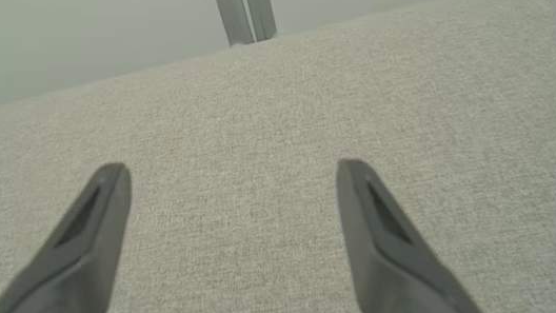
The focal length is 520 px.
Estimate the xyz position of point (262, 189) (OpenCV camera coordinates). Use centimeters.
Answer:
(-0.8, 1.8, 28.4)

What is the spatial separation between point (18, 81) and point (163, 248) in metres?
0.655

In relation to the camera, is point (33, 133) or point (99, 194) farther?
point (33, 133)

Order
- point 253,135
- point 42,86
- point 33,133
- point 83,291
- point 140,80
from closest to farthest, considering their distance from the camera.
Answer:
point 83,291, point 253,135, point 33,133, point 140,80, point 42,86

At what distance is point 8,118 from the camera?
44.6 cm

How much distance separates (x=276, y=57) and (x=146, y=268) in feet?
0.738

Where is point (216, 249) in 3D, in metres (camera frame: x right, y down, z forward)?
(-0.030, 0.046, 0.257)

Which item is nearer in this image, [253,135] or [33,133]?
[253,135]

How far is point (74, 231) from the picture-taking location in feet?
0.287

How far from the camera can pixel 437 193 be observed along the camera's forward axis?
0.258 metres

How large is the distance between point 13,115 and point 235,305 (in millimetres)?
326

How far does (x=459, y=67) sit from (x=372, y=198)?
26.9cm

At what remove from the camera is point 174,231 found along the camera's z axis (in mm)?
272

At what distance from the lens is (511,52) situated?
0.344m

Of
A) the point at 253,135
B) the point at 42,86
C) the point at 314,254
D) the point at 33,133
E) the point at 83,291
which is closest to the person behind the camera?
the point at 83,291

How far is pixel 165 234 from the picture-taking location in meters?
0.271

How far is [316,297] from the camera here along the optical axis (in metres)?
0.226

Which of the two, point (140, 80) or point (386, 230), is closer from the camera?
point (386, 230)

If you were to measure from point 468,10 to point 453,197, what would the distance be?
22.1 cm

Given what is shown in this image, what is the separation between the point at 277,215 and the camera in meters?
0.266

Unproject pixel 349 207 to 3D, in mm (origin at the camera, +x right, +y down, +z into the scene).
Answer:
(13, 10, 102)

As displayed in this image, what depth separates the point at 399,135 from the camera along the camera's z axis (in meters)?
0.297

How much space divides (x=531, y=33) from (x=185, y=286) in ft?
0.917
